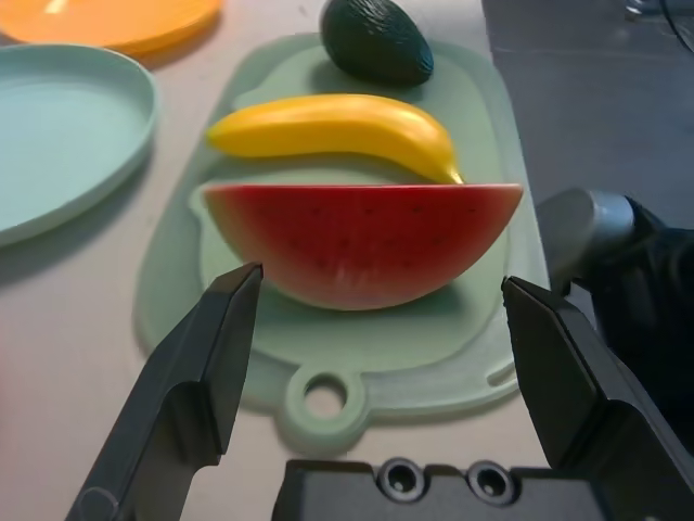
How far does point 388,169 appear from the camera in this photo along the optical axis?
0.266m

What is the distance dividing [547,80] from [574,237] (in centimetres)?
131.6

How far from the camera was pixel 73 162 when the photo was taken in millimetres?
277

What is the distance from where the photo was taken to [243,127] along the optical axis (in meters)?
0.259

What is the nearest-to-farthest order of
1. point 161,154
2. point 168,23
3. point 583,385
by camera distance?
point 583,385 < point 161,154 < point 168,23

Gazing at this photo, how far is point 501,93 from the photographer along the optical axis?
0.318 metres

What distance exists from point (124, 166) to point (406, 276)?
0.588ft

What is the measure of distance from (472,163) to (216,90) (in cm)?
20.4

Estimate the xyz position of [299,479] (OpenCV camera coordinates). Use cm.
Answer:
(-0.7, 3.1, 6.0)

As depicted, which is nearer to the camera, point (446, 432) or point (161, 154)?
point (446, 432)

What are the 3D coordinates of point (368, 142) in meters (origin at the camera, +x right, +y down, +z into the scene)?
(0.013, -0.073, 0.261)

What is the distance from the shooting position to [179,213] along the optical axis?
254 mm

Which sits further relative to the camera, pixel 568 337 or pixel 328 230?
pixel 328 230

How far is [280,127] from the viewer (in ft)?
0.859

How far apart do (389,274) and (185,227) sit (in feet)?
0.425

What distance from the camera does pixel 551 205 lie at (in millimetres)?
466

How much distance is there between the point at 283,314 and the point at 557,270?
0.358 meters

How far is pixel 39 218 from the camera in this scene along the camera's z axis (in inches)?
8.88

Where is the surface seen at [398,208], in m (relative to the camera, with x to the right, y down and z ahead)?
(0.020, -0.021, 0.171)

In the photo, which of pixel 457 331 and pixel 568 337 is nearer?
pixel 568 337

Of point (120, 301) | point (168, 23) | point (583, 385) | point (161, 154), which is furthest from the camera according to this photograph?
point (168, 23)

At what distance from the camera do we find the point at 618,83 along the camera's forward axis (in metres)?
1.470

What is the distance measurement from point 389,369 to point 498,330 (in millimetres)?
55
